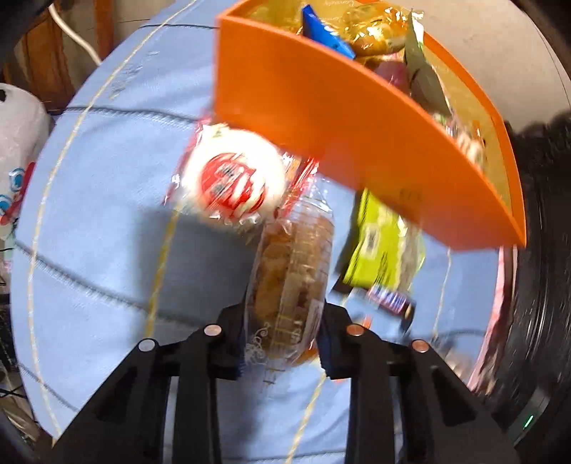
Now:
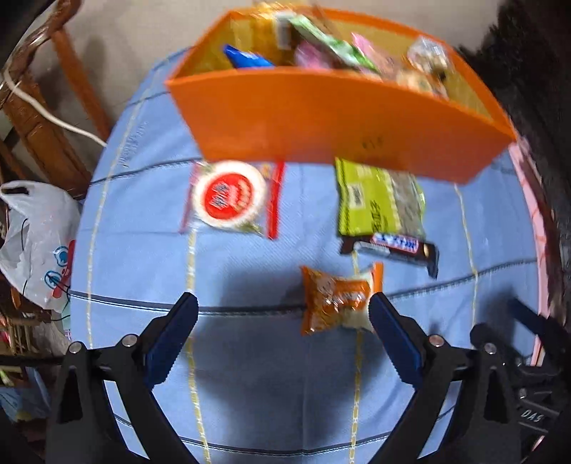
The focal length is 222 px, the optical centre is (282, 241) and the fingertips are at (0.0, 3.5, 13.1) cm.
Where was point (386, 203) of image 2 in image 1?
[394, 260]
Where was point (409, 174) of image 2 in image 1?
[418, 229]
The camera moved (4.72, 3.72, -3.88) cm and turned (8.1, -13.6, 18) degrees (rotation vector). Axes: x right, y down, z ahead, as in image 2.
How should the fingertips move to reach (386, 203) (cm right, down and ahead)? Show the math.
Match in image 1: (394, 260)
Lens distortion: small
Without the rotation = (394, 260) rotated by (-8.1, 13.6, -18) degrees = (478, 246)
Disparity in x = 478 − 386 = 92 px
Pixels from centre = 478 − 282 = 196 px
Depth = (focal length × move right − pixels from centre × move ahead) / disparity = (222 × 4.72 − 196 × (-3.88)) / 92 = (1047.84 − (-760.48)) / 92 = 1808.32 / 92 = 19.7 cm
Right of the camera ≈ 10.2 cm
Down from the camera ≈ -3.7 cm
From the fingertips = (right, down, depth) − fingertips = (10.2, -3.7, 19.7) − (0.0, 3.5, 13.1) = (10.2, -7.2, 6.6) cm
Between the fingers? no
